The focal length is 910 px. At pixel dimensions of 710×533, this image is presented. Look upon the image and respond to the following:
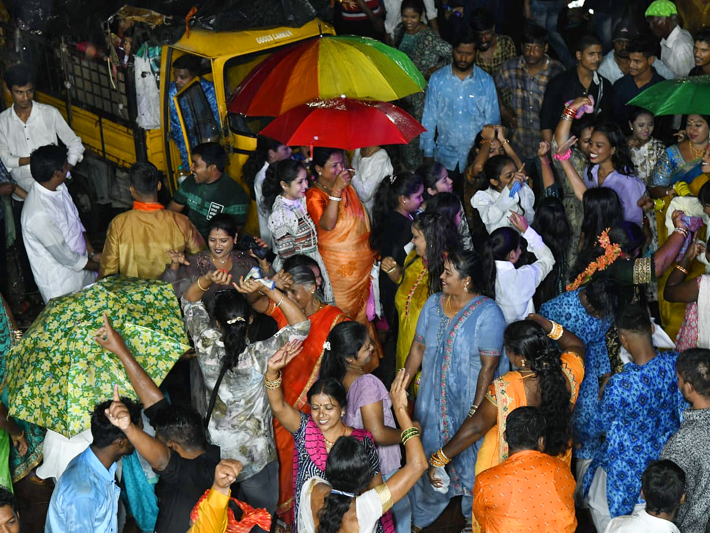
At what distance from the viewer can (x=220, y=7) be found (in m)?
8.02

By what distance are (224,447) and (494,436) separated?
4.77ft

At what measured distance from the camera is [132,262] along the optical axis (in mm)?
5844

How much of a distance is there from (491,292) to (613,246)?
982 mm

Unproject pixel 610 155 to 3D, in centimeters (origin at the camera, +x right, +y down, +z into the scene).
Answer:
(190, -82, 674)

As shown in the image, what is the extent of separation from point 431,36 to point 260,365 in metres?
5.10

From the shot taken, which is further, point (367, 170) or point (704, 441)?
point (367, 170)

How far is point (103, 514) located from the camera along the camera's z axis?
4.21 metres

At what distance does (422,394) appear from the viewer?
17.6 feet

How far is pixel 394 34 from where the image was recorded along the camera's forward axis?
9.63 m

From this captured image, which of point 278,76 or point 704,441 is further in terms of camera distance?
point 278,76

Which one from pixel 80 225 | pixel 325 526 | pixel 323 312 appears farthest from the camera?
pixel 80 225

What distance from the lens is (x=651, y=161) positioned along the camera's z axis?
7137 mm

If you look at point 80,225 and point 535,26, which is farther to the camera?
point 535,26

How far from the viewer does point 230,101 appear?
709cm

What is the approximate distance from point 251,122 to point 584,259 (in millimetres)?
3569

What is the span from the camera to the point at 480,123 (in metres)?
7.95

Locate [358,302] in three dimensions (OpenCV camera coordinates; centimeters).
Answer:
(2, 27, 680)

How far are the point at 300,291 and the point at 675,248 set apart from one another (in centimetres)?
245

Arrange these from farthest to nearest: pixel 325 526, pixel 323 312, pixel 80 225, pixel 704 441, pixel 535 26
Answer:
1. pixel 535 26
2. pixel 80 225
3. pixel 323 312
4. pixel 704 441
5. pixel 325 526

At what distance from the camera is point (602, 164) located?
267 inches

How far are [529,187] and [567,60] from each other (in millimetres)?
2980

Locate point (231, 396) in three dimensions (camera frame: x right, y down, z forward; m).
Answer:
(-0.66, 0.69, 4.84)
